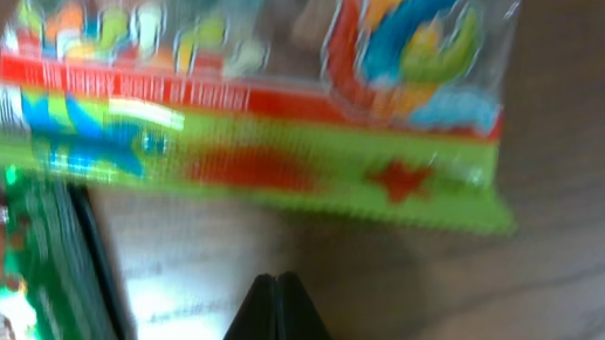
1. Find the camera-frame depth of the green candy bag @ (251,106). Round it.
It's 0.09 meters away.
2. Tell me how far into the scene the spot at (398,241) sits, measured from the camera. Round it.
Maybe 0.12 meters.
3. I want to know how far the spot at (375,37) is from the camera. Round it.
Maybe 0.10 meters.
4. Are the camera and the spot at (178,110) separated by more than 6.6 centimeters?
yes
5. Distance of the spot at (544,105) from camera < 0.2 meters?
yes
